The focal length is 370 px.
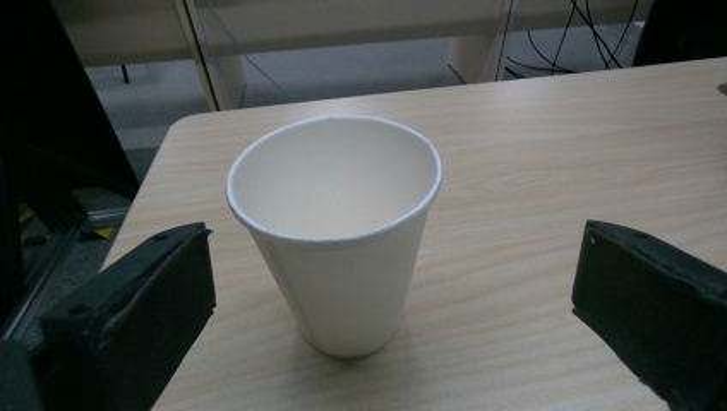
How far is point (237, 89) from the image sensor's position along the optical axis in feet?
5.885

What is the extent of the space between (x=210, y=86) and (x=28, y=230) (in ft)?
2.555

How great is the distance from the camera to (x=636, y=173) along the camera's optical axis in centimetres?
26.7

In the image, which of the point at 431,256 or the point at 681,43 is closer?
the point at 431,256

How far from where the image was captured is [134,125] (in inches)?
66.33

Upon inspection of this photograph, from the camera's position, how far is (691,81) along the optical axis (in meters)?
0.380

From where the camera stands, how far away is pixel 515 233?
22.7cm

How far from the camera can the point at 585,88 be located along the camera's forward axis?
379 mm

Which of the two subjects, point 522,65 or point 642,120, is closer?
point 642,120

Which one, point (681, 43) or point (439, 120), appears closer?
point (439, 120)

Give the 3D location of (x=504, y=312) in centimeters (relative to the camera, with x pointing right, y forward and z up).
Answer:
(7.1, 18.6, -5.4)

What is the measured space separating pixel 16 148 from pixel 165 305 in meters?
1.242

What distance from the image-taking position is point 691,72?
15.62 inches

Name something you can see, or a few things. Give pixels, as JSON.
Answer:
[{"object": "cup", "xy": [338, 232]}]

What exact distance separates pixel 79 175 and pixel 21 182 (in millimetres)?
129

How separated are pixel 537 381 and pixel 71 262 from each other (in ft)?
4.266

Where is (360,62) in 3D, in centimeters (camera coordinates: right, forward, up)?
(-1.3, 220.3, 85.2)

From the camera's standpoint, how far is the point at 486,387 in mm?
159
